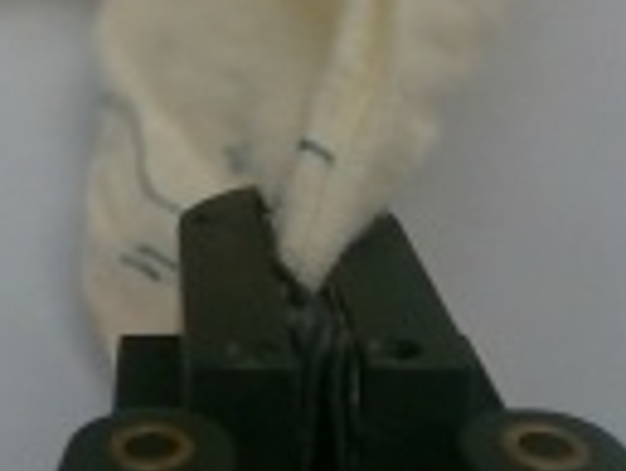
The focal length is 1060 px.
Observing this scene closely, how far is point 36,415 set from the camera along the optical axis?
13.8cm

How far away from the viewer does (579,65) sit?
16.5 cm

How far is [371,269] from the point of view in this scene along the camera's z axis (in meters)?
0.091

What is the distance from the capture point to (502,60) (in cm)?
16.5

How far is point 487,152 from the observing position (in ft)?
0.519

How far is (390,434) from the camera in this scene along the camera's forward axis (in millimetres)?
77

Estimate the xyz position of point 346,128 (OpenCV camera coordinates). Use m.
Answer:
(0.003, -0.010, 0.097)

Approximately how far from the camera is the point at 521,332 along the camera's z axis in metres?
0.146

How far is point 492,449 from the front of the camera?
2.82 inches

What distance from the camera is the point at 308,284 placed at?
0.303 feet
